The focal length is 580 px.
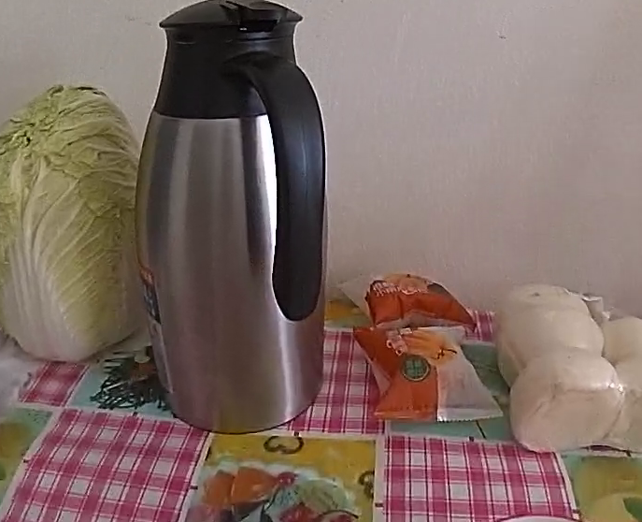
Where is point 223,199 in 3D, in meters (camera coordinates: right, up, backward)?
(-0.054, 0.035, -0.317)

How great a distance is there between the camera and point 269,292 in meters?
0.348

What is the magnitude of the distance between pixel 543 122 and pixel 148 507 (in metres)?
0.437

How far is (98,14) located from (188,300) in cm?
30.6

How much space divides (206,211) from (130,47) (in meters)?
0.253

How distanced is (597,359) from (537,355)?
0.041 m

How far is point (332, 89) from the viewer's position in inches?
18.97

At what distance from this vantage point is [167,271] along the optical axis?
0.341 metres

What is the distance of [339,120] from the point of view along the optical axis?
493 mm

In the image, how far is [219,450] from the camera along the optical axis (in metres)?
0.367

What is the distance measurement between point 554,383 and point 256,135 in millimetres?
234

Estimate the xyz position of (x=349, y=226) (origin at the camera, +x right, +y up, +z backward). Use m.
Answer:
(0.026, 0.032, -0.536)

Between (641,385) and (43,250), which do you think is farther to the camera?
(43,250)

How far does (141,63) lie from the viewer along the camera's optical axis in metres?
0.481

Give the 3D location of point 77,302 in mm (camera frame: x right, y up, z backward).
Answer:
(-179, -23, -394)

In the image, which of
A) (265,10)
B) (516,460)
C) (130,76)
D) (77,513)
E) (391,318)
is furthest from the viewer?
(130,76)

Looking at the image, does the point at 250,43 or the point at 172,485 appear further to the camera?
the point at 172,485

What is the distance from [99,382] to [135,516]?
0.472 feet

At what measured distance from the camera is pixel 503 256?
53.5cm

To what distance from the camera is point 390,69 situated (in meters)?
0.469

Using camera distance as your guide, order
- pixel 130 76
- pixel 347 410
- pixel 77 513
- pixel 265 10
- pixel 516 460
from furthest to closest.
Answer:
pixel 130 76, pixel 347 410, pixel 516 460, pixel 77 513, pixel 265 10

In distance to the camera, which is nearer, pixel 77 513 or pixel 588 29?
pixel 77 513

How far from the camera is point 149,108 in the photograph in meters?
0.498
